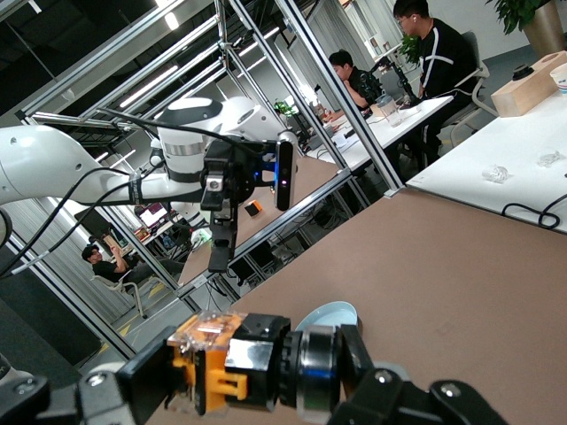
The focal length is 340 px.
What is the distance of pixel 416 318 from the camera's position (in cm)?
68.0

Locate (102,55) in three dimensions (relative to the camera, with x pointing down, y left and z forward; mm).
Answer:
(-749, 865, 1602)

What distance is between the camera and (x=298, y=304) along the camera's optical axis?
1005 millimetres

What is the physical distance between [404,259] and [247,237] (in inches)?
47.24

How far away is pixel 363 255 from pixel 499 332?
0.483 m

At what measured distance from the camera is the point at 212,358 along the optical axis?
0.123 m

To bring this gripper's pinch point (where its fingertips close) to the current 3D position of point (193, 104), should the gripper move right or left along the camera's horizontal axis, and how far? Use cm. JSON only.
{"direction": "left", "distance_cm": 12.1}

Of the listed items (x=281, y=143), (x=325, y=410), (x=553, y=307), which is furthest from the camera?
(x=553, y=307)

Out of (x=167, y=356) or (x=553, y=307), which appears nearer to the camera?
(x=167, y=356)

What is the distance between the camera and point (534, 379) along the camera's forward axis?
1.513ft

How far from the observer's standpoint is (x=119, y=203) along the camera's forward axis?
21.36 inches

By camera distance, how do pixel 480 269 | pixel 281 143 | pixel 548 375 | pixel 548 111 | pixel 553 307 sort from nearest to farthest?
pixel 281 143, pixel 548 375, pixel 553 307, pixel 480 269, pixel 548 111

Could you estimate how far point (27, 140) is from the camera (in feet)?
1.580

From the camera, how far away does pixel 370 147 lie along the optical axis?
4.020ft

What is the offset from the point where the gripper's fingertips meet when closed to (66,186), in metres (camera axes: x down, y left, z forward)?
(-0.101, 0.317, 0.344)

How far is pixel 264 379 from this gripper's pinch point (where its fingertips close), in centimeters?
4.6

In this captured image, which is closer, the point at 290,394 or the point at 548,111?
the point at 290,394

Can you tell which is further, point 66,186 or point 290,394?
point 66,186

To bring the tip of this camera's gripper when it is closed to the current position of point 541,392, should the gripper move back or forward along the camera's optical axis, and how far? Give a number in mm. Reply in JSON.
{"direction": "forward", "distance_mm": 280}

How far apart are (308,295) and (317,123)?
113.2 centimetres

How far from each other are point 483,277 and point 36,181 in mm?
785

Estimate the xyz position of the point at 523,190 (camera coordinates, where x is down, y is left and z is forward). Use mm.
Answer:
(-55, -569, 814)

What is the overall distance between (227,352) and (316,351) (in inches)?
1.28

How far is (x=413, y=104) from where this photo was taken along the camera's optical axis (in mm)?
2294

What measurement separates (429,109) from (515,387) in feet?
6.208

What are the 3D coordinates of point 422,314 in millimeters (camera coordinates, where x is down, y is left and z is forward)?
(201, -272, 681)

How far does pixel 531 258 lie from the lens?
25.04 inches
